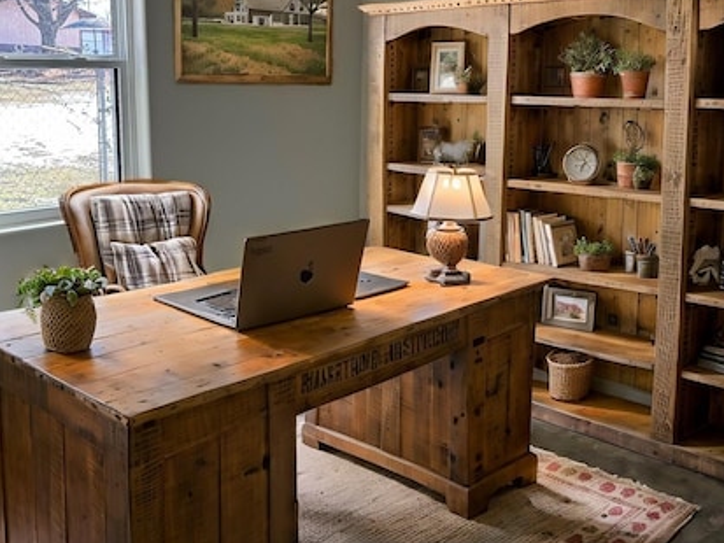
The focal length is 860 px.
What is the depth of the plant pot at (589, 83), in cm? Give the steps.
Edge pixels: (569, 80), (604, 80)
Real size ≈ 15.2 cm
Size in pixels = 604 - 569 = 35 px
Distance from the camera = focal length · real size / size in pixels = 860 · 15.2 / 35 = 373.5 cm
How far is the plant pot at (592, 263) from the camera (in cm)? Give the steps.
Edge pixels: (577, 262), (611, 262)
Real size ≈ 14.8 cm
Size in pixels = 611 - 577 = 34 px
Distance from the camera = focal length · real size / size in pixels = 860 · 14.8 / 34 = 374.4 cm
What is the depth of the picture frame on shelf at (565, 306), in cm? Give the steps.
Edge pixels: (541, 304), (595, 313)
Real size ≈ 25.5 cm
Size in pixels = √((595 - 541)² + (313 - 304)²) = 55 px
Distance from the camera = focal length · real size / size in pixels = 860 · 25.5 / 55 = 398.7 cm
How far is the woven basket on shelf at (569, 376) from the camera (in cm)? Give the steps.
Edge pixels: (569, 351), (569, 403)
Real size ≈ 23.5 cm
Size in pixels = 403 - 351 = 52 px
Distance from the camera = focal length · real size / size in pixels = 860 · 23.5 / 52 = 388.7 cm
